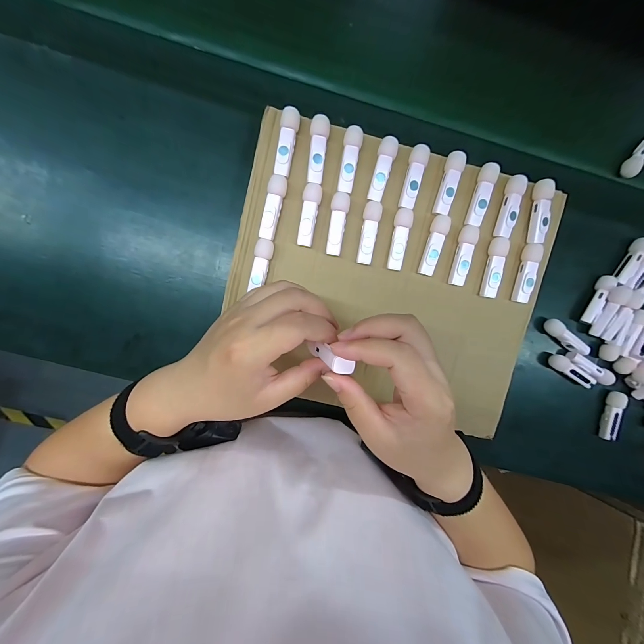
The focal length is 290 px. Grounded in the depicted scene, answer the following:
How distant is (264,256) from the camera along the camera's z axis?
305mm

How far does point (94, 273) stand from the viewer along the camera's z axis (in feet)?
1.162

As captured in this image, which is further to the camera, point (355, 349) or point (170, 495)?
point (170, 495)

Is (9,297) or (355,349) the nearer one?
(355,349)

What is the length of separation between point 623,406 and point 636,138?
0.349 meters

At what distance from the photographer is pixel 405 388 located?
171 mm

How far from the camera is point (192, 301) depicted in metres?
0.359

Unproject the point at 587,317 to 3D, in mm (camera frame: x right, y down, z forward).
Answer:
(345, -6, 375)

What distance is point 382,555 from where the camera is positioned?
20.3 cm

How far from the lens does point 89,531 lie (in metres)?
0.185

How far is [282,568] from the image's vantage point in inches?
7.19

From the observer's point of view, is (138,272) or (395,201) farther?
(138,272)

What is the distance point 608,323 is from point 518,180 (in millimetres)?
227

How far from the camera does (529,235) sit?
31.9 centimetres

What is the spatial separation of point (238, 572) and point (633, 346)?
1.665 ft

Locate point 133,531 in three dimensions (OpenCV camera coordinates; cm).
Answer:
(-12.2, 13.6, 18.7)

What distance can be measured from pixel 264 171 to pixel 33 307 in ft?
1.097

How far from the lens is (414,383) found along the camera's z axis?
17.1 cm

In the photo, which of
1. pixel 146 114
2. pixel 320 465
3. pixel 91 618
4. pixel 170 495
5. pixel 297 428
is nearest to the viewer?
pixel 91 618

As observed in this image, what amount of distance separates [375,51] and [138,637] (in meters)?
0.936

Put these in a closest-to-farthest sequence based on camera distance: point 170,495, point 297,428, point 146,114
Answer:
1. point 170,495
2. point 297,428
3. point 146,114

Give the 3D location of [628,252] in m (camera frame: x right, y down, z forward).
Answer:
(0.396, -0.089, 0.372)

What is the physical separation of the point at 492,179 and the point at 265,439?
352 millimetres
